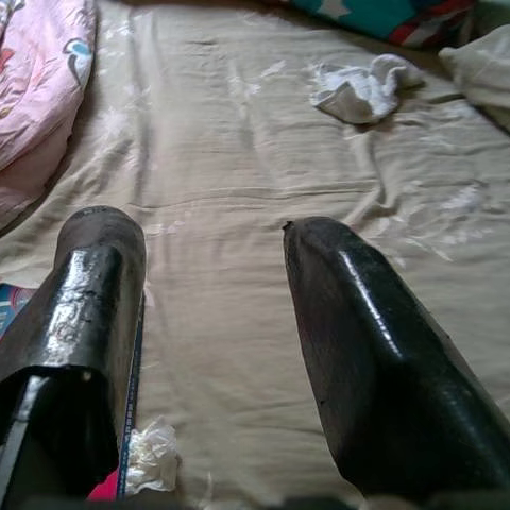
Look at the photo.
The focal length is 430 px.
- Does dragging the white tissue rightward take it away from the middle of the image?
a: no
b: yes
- a: no
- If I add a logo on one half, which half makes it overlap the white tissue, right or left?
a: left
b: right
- a: left
